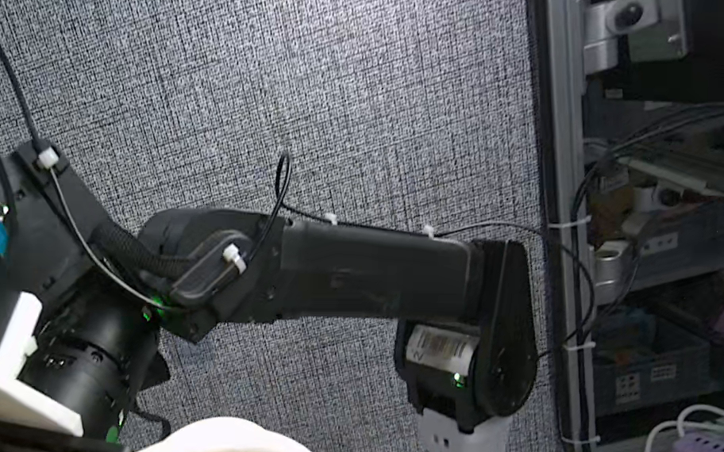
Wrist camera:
**Which sits closer to the camera, pixel <311, 254> or pixel <312, 425>, in this frame? Tell me briefly.**
Looking at pixel <311, 254> and pixel <312, 425>, the camera sits closer to pixel <311, 254>.

**Which sits closer to the camera, pixel <92, 294> or pixel <627, 212>, in this frame? Tell me briefly.**
Looking at pixel <92, 294> and pixel <627, 212>, the camera sits closer to pixel <92, 294>.

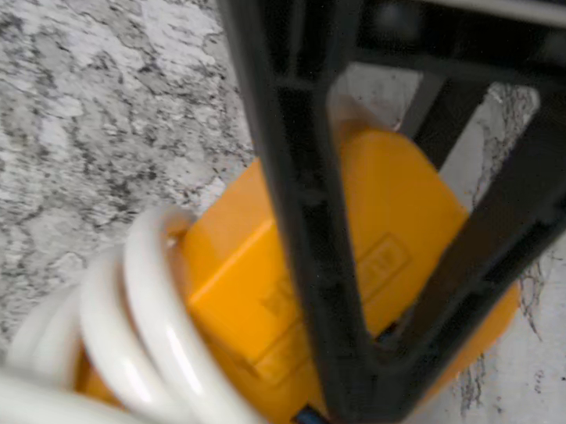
**Which sits closer to the camera, pixel <278, 117> or the strip at <238, 284>, in this frame? Tell me briefly.**
Looking at pixel <278, 117> and the strip at <238, 284>, the camera sits closer to pixel <278, 117>.

**Which sits closer to the camera, pixel <137, 121> or pixel <553, 207>, in this frame? Tell me briefly.**
Looking at pixel <137, 121> and pixel <553, 207>, the camera sits closer to pixel <553, 207>.

